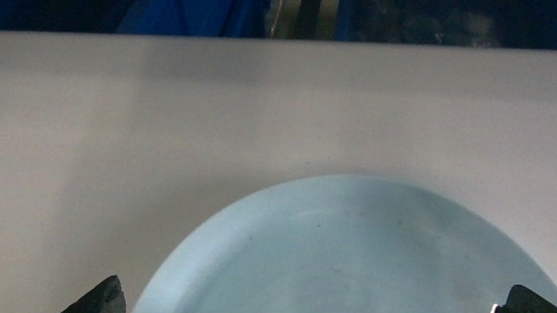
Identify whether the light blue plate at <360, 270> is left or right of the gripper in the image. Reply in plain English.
For alignment with the light blue plate at <360, 270>, the direction of travel is right.

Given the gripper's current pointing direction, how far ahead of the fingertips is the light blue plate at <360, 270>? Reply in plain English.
Ignoring sideways offset, the light blue plate at <360, 270> is ahead of the fingertips along the gripper's pointing direction by 7.7 centimetres.

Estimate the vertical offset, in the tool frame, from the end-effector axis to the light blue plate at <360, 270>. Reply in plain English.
For the arm to point straight at the light blue plate at <360, 270>, its up/down shift in the gripper frame is 5.9 centimetres down.

